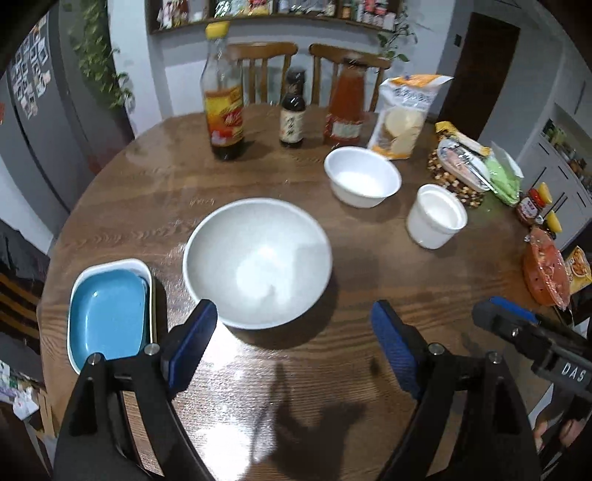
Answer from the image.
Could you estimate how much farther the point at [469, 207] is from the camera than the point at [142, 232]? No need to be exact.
Around 9 cm.
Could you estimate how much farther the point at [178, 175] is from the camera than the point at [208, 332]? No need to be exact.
Around 25 cm.
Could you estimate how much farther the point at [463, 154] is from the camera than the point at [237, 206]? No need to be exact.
Around 14 cm.
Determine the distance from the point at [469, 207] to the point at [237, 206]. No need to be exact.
Around 45 cm.
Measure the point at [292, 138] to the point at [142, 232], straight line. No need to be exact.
Around 30 cm.
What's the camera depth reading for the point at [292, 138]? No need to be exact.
Around 39 cm.
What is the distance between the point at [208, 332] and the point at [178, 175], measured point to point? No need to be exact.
Around 34 cm.
